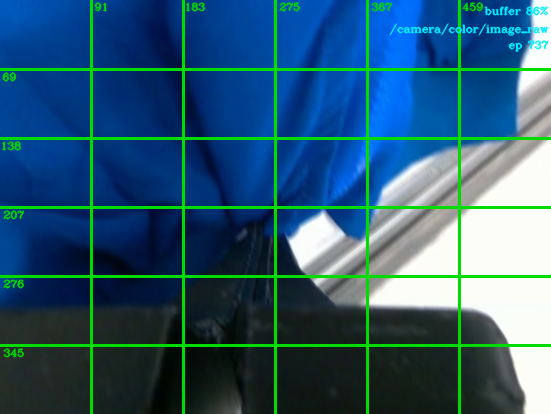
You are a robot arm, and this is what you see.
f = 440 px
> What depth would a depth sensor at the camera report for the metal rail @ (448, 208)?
22.7 cm
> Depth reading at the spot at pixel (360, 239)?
18.4 cm
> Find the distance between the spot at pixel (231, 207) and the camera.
14.5 cm
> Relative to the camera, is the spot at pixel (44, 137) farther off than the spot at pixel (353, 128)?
no
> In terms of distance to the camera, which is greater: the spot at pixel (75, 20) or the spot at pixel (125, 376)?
the spot at pixel (75, 20)
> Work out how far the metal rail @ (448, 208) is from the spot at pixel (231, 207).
13.3 cm
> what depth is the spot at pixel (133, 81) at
12.9 cm
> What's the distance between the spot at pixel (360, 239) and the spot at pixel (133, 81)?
10.8 cm
